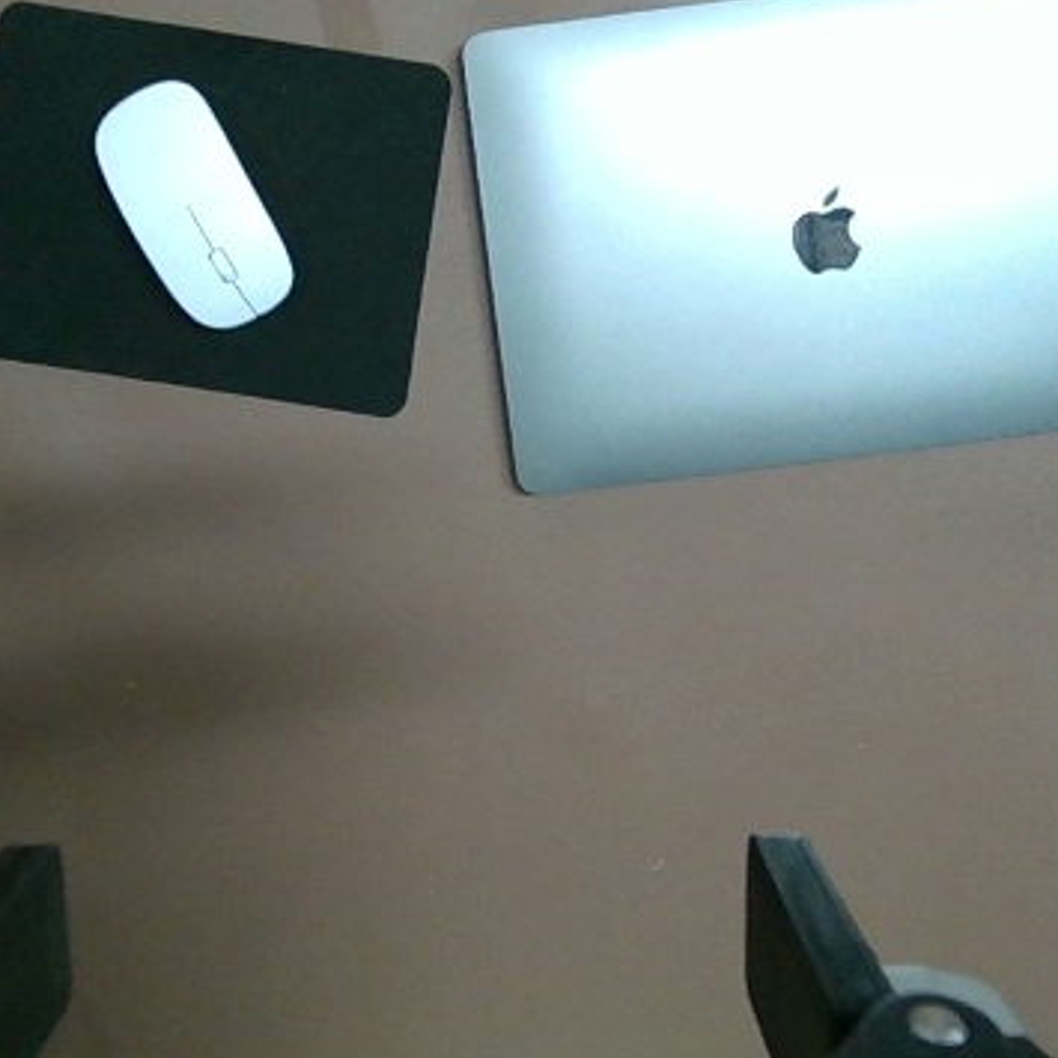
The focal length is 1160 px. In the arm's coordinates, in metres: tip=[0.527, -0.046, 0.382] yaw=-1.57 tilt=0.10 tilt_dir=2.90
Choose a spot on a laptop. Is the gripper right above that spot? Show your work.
Laptop: at (818, 225)
Where the gripper would land: (483, 413)
Gap right in the picture: about 0.153 m
Gap up in the picture: about 0.086 m
Picture right, in the arm's axes = (cos(yaw), sin(yaw)) = (cos(-1.57), sin(-1.57)) = (0.001, -1.000)
Picture up, in the arm's axes = (-sin(yaw), cos(yaw)) = (1.000, 0.001)
Move = gap right * picture right + gap up * picture up = 0.153 * (0.001, -1.000) + 0.086 * (1.000, 0.001) = (0.086, -0.153) m
Goal = tip + move = (0.527, -0.046) + (0.086, -0.153) = (0.613, -0.199) m
Distance to move = sqrt(0.086^2 + (-0.153)^2) = 0.176 m
Lined up (within 0.02 m)? 0.176 >= 0.02, so no
